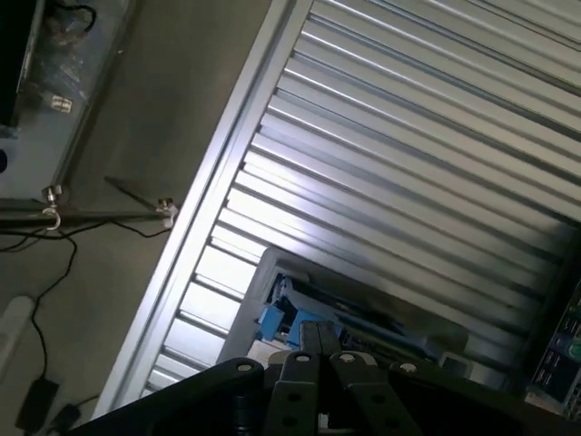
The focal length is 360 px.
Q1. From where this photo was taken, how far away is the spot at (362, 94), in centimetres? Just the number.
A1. 34.8

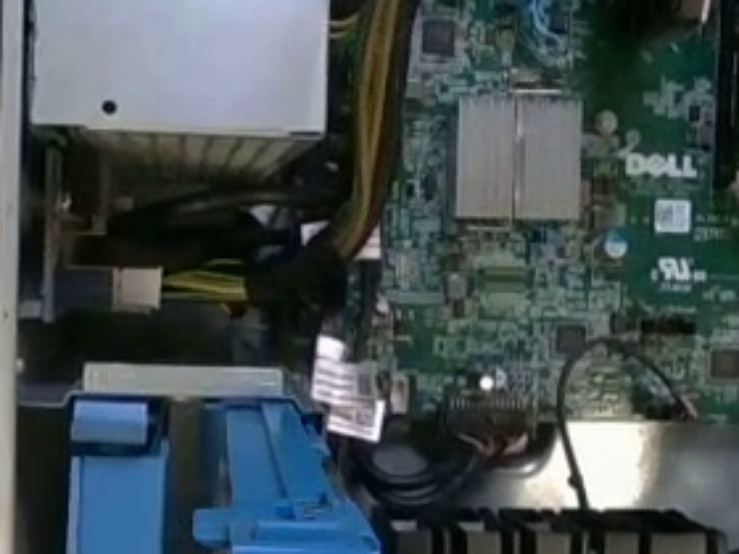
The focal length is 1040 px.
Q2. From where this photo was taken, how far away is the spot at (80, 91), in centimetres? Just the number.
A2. 21.3

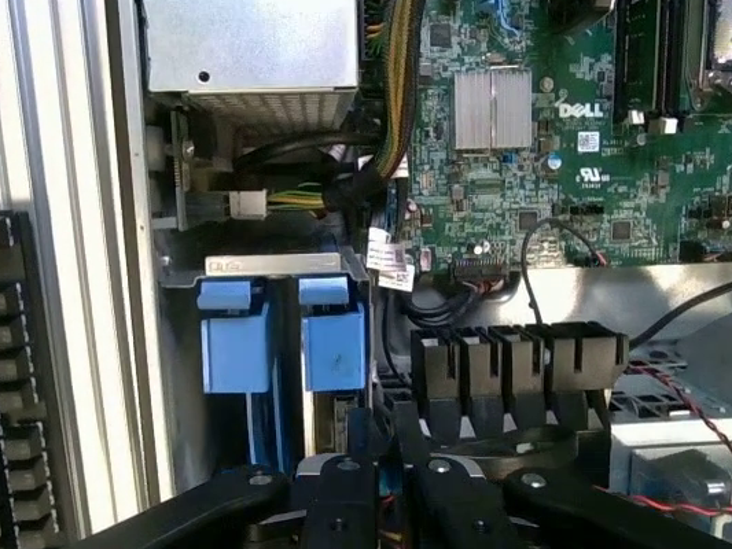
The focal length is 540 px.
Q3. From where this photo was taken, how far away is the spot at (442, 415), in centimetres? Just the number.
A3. 25.6

